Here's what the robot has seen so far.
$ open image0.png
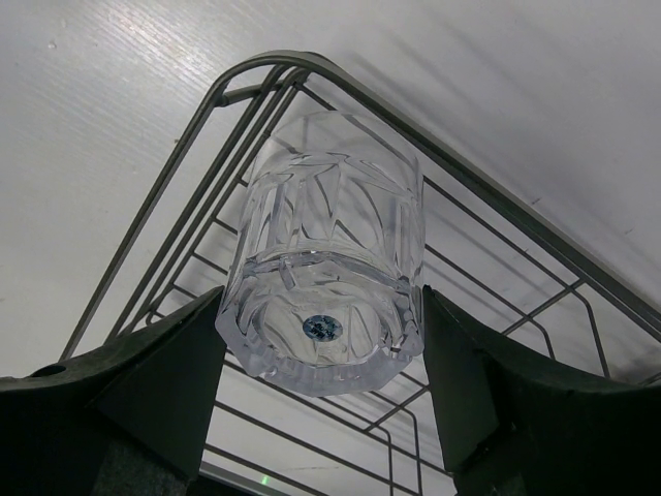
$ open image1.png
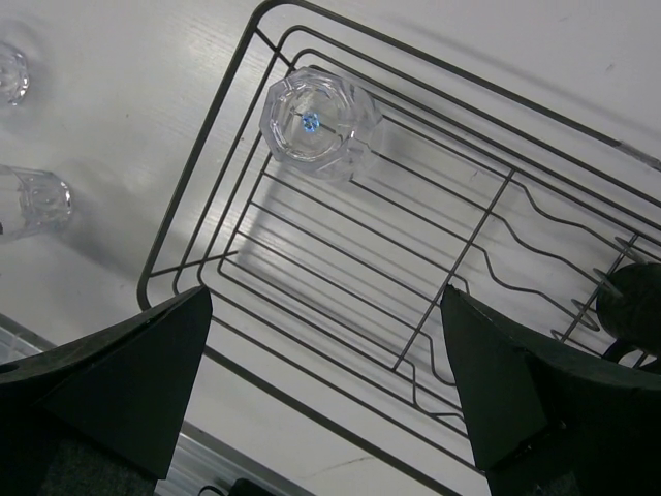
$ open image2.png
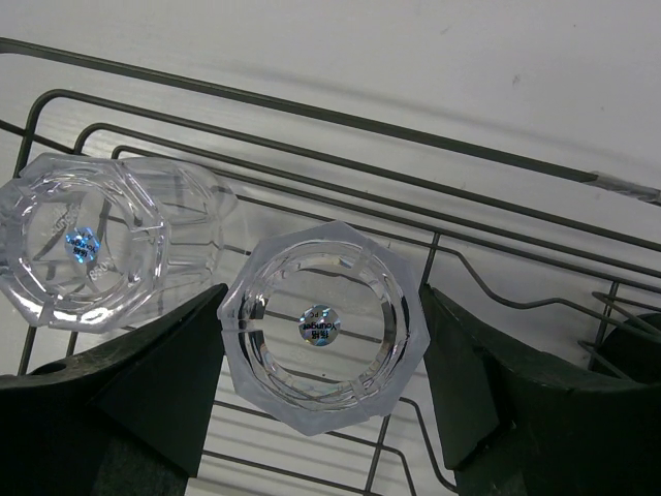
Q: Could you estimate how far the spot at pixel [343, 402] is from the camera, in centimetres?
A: 13.1 centimeters
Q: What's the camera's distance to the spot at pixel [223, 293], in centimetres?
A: 14.1 centimeters
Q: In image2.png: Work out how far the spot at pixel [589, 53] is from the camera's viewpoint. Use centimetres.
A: 25.1 centimeters
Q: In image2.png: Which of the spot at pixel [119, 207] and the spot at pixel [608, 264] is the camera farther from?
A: The spot at pixel [608, 264]
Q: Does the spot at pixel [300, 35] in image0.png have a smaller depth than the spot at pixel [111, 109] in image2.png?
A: Yes
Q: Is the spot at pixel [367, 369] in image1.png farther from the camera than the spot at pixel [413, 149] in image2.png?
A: Yes
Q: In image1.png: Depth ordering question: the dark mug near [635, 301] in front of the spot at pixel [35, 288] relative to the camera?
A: Yes
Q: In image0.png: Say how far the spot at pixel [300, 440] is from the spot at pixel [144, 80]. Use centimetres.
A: 33.2 centimeters
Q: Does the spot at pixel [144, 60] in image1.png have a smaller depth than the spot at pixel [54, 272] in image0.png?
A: No
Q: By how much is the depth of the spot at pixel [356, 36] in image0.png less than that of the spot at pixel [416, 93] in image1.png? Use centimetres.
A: 16.2 centimeters
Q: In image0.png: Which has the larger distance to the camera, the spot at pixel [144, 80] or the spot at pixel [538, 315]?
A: The spot at pixel [538, 315]
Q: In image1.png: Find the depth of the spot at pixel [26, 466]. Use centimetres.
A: 6.6 centimeters
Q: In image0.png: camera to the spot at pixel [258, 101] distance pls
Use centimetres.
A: 19.7 centimeters
